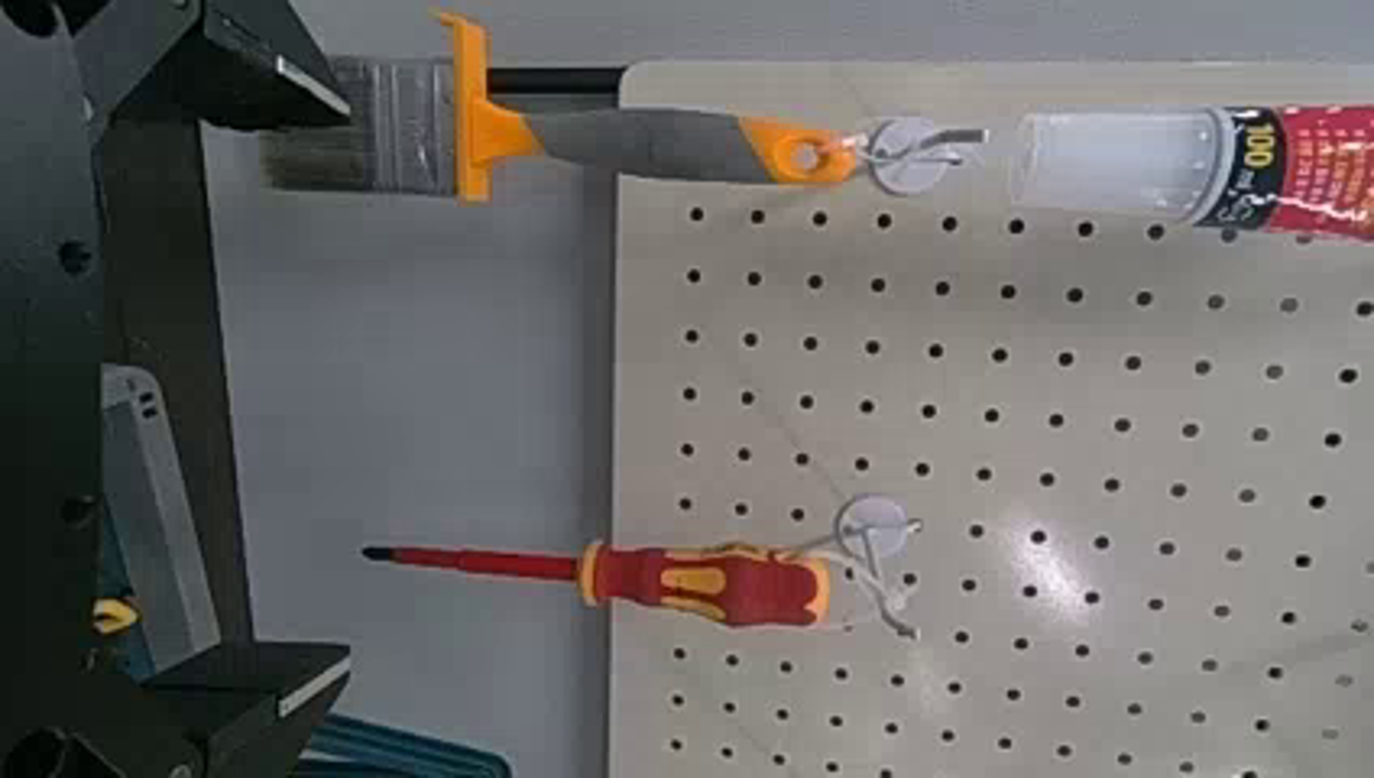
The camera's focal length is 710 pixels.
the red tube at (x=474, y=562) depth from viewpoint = 29.5 cm
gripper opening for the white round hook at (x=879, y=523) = 3.4 cm
